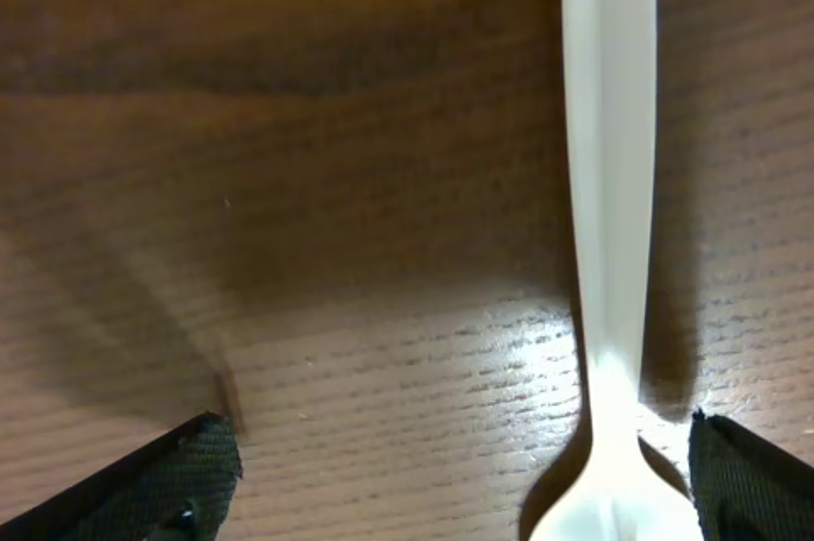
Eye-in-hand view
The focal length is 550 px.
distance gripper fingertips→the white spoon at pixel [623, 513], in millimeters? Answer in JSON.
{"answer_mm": 40}
